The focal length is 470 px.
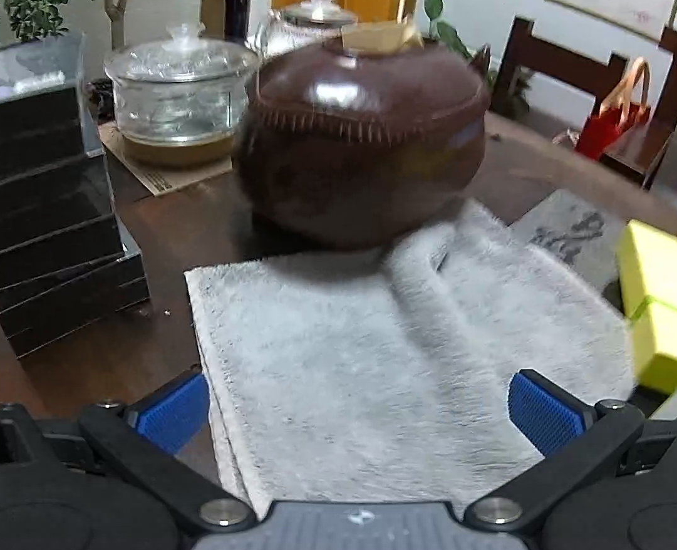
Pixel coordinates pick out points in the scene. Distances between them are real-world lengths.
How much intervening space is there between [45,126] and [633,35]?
1.536 metres

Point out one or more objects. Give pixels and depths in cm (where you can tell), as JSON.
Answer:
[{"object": "glass lidded pot", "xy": [180, 85]}, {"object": "grey towel", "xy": [384, 348], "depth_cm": 27.5}, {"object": "brown round ceramic jar", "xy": [362, 141], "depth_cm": 26.4}]

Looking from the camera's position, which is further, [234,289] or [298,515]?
[234,289]

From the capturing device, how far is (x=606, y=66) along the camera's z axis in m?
1.107

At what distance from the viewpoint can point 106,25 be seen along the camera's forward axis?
4.663 feet

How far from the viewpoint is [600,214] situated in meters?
0.461

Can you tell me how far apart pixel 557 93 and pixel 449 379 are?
1.433 metres

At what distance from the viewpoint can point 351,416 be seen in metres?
0.239

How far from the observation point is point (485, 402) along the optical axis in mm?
239

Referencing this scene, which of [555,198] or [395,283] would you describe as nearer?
[395,283]

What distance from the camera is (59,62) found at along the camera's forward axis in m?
0.206

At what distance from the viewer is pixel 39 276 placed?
9.22 inches

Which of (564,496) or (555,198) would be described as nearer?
(564,496)

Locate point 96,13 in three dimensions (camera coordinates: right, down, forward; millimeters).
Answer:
(-909, -952, 1353)

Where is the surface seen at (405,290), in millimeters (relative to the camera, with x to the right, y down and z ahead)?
(42, 10, 289)

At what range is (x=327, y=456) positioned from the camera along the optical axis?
0.218 meters

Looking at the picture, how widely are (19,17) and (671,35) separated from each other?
2.003 meters

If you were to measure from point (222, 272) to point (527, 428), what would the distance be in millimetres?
238
